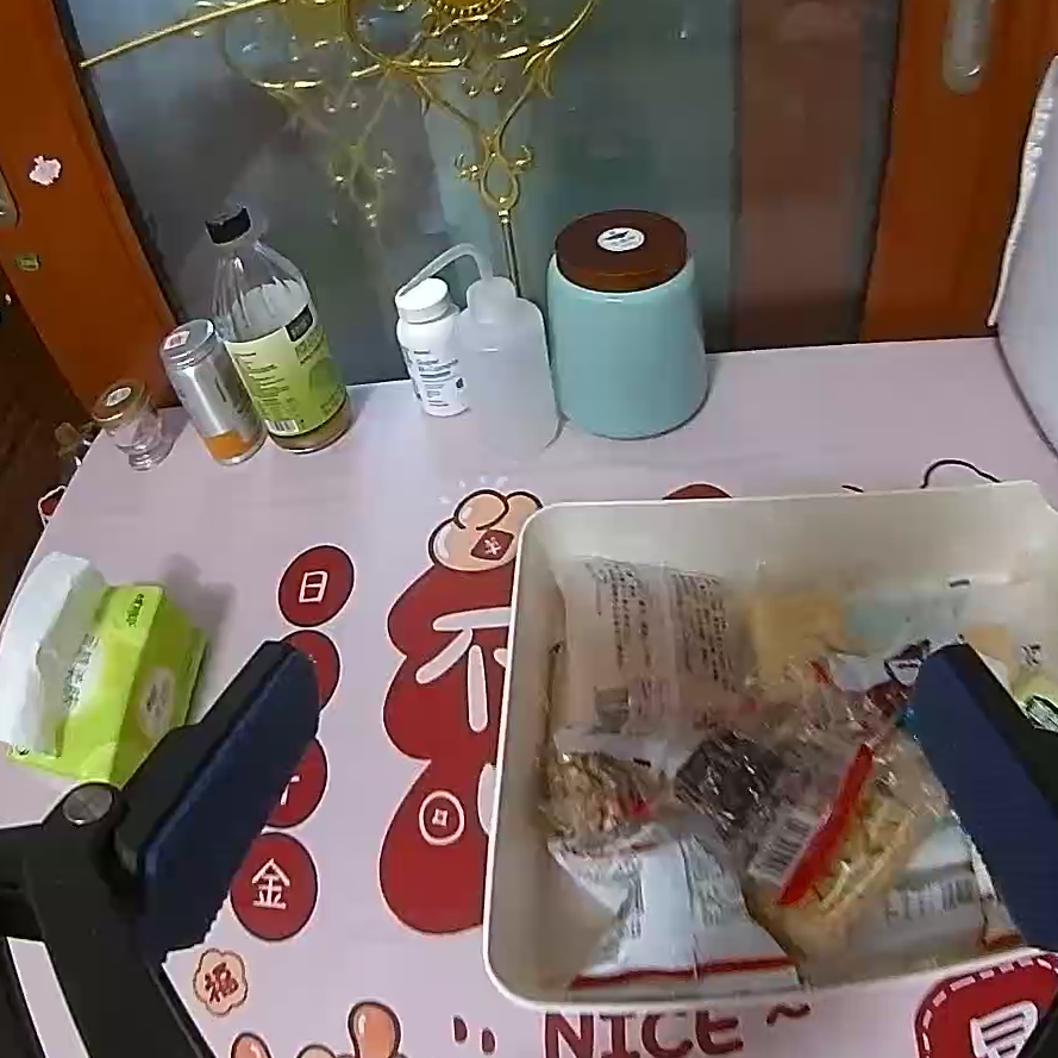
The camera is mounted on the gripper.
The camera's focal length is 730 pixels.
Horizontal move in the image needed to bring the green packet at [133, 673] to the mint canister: right.
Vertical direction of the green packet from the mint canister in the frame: down
